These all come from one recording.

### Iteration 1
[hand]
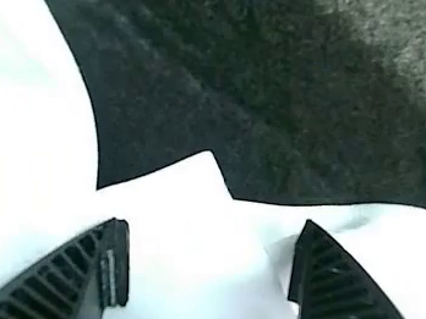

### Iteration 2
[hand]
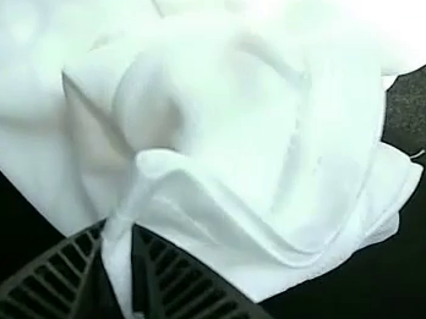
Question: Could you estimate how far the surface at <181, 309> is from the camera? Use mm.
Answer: 100

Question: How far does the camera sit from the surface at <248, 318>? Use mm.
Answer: 101

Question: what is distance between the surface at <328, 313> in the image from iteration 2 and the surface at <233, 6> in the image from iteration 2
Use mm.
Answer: 144

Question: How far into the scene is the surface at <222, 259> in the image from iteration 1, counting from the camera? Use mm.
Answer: 146

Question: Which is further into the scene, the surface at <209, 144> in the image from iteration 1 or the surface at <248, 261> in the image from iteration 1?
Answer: surface at <209, 144> in the image from iteration 1

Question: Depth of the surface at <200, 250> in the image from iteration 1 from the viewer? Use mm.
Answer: 145

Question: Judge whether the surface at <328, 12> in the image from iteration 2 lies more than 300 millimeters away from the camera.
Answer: No

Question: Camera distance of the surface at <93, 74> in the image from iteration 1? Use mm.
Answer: 156

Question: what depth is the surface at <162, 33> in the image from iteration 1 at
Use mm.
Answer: 155

